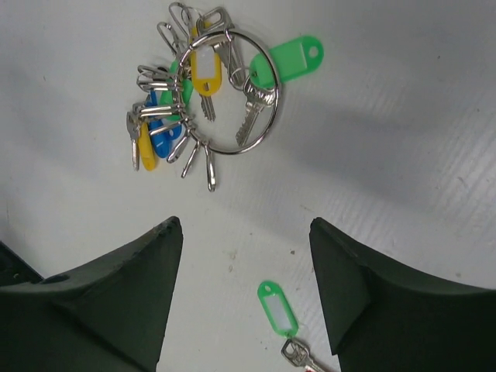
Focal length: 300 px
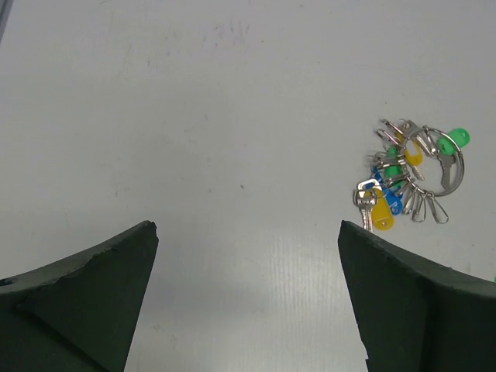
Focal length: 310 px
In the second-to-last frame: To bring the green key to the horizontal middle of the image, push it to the right.
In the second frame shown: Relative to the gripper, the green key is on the right.
